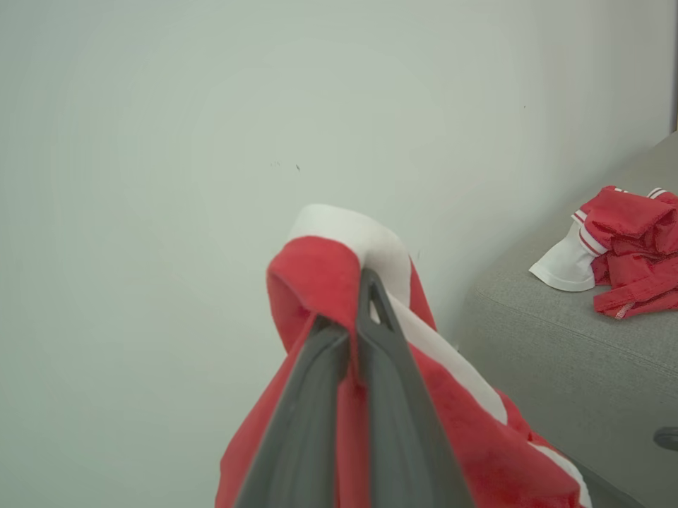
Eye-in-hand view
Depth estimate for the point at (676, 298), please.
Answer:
38.0 centimetres.
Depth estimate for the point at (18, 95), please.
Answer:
36.1 centimetres.
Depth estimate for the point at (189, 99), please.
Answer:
44.4 centimetres.
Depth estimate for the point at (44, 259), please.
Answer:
40.3 centimetres.
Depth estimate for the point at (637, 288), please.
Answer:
39.2 centimetres.
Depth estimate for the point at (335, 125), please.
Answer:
55.1 centimetres.
